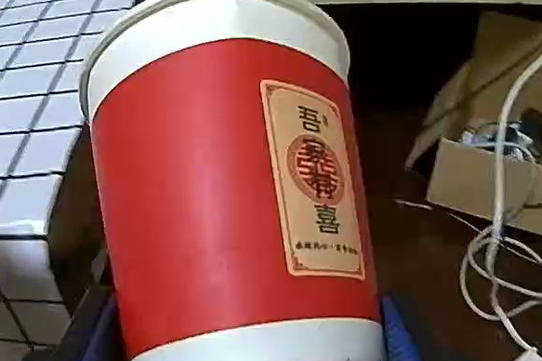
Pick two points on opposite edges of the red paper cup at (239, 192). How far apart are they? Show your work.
Real span ≈ 5.4 cm
Endpoints: (100, 209), (360, 178)
Apparent span = √((360 - 100)² + (209 - 178)²) = 262 px
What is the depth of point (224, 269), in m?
0.096
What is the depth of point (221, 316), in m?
0.093
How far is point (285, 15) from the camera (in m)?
0.122
